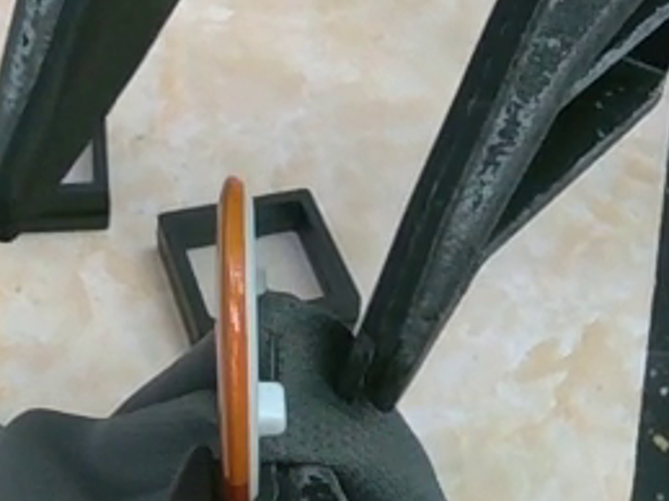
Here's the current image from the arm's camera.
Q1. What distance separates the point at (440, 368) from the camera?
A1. 46.3 cm

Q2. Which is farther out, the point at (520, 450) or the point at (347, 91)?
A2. the point at (347, 91)

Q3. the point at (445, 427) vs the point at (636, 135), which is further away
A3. the point at (636, 135)

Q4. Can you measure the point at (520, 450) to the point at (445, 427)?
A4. 3.0 cm

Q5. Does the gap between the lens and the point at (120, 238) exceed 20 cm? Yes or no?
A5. yes

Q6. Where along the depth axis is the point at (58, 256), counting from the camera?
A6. 48.0 cm

